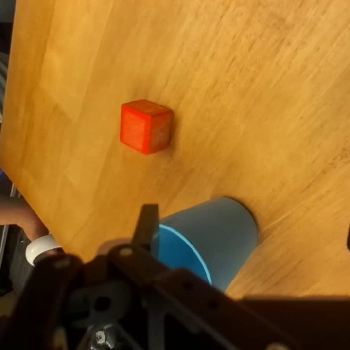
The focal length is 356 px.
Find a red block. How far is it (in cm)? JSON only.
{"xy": [146, 127], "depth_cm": 30.0}
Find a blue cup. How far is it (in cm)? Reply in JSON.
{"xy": [221, 233], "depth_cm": 25.5}
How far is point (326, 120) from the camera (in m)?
0.23
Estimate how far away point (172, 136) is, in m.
0.32
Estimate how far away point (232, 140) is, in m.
0.28
